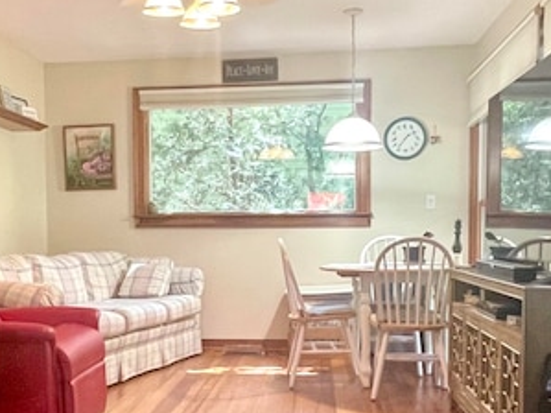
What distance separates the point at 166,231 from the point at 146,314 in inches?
50.3

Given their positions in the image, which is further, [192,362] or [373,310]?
[192,362]

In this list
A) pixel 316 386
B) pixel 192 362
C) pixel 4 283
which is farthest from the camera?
pixel 192 362

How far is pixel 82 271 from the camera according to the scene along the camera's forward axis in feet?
15.8

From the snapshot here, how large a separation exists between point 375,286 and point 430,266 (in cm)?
32

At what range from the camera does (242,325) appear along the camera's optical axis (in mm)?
5471

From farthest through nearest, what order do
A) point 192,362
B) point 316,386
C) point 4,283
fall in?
point 192,362 > point 316,386 > point 4,283

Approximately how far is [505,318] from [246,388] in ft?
6.16

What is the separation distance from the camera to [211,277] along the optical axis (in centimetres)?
549

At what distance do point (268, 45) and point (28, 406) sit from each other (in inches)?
139

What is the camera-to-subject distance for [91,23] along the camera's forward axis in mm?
4614

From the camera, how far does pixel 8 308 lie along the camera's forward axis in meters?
3.32

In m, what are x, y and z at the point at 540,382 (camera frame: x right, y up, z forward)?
(0.92, -0.62, 2.37)

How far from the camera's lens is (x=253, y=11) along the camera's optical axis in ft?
14.7

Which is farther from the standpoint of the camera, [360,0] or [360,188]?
[360,188]

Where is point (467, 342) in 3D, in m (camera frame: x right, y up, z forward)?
(0.94, -0.68, 3.34)

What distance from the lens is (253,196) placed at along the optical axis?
558cm

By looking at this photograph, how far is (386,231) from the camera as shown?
545cm

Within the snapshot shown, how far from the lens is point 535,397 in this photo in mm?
2376

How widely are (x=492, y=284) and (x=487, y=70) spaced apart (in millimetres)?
2490

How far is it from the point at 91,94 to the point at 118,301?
1.93 m

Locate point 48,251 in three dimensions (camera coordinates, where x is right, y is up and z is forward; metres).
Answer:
(-1.98, -0.39, 5.65)

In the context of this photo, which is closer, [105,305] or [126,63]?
[105,305]
